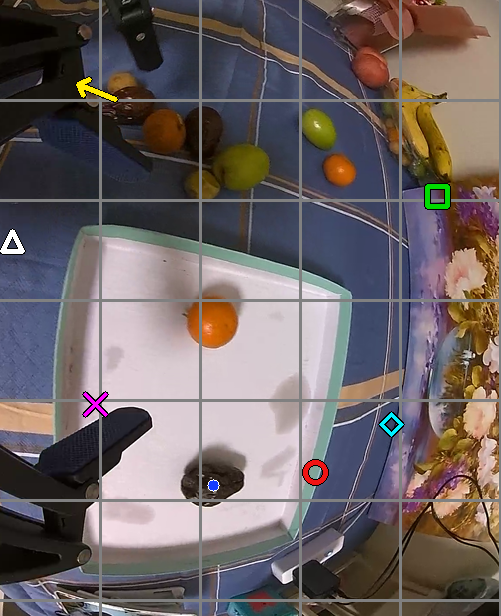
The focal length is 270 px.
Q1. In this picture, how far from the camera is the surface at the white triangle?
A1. ~12.4cm

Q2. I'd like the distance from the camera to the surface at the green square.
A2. ~32.9cm

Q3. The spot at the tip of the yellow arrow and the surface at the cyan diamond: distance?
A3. ~48.7cm

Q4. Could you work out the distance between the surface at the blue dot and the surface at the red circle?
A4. ~12.0cm

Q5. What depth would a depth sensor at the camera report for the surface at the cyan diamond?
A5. ~35.9cm

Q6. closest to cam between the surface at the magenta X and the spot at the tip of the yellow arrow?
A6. The spot at the tip of the yellow arrow

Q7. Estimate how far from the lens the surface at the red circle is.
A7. ~23.5cm

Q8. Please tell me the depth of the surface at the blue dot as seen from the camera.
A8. ~17.1cm

